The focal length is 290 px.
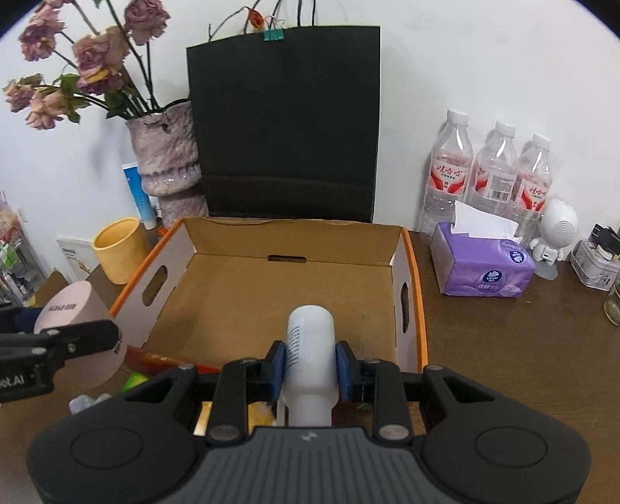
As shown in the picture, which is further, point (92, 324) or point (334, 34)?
point (334, 34)

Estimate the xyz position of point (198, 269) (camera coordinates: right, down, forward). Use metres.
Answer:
(-0.176, -0.017, 0.429)

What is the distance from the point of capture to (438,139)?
1.176 feet

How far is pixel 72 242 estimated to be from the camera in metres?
0.851

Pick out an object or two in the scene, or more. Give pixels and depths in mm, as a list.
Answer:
- white bottle (310,341): 136 mm
- purple tissue pack (481,264): 327 mm

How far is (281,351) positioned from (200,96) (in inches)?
14.19

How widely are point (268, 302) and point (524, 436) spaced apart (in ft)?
1.138

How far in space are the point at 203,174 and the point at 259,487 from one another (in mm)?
434

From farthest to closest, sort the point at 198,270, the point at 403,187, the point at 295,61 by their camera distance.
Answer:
the point at 403,187
the point at 198,270
the point at 295,61

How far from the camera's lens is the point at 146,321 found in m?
0.332

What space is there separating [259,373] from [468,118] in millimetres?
416

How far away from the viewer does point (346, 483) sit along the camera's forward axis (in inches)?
1.63

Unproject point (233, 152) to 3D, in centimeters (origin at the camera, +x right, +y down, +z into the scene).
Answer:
(-10.6, -17.6, 36.1)

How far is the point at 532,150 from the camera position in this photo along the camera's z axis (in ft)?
1.024

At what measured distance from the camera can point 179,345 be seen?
328mm

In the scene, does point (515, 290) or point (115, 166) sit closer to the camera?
point (515, 290)

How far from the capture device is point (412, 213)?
48.7cm

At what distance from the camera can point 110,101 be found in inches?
12.46
